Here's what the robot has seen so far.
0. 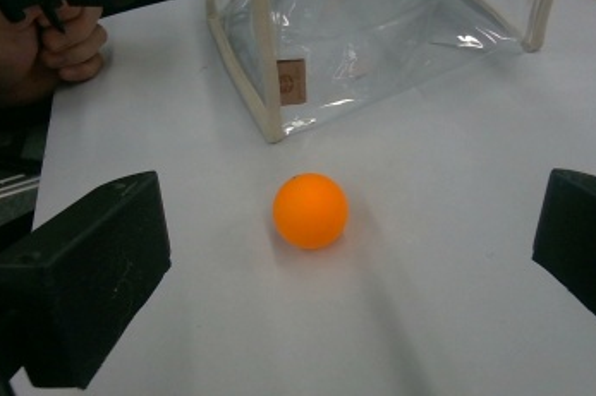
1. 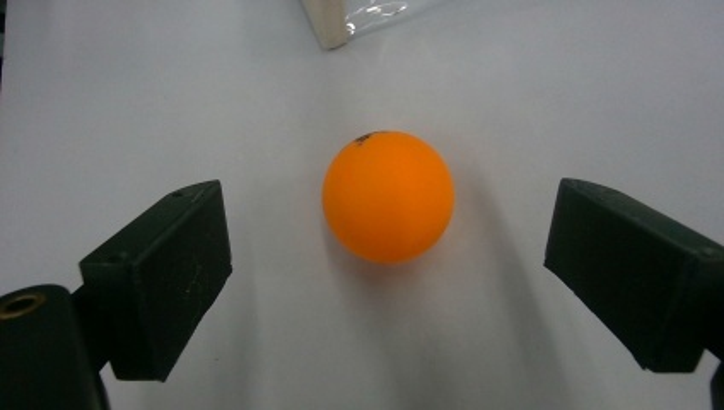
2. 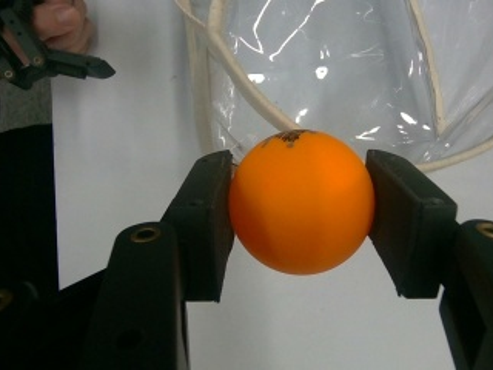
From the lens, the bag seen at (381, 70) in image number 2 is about 34.5 cm away.
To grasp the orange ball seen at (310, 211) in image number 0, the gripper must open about 3.8 cm.
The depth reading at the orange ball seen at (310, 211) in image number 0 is 18.6 cm.
